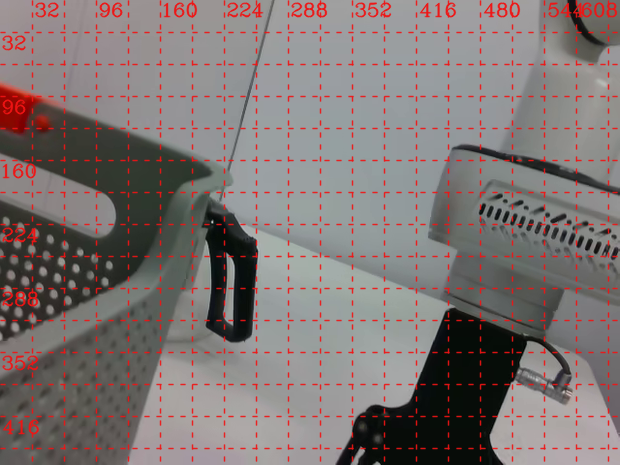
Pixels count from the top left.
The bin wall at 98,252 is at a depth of 12.9 inches.
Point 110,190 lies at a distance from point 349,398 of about 11.3 inches.
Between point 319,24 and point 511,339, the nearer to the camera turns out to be point 511,339.
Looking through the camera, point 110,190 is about 12.6 inches away.
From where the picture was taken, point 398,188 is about 33.7 inches away.
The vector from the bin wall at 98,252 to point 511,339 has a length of 8.9 inches.
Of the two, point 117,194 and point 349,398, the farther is point 349,398.
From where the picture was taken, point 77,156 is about 12.7 inches away.
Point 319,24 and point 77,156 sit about 23.2 inches from each other.
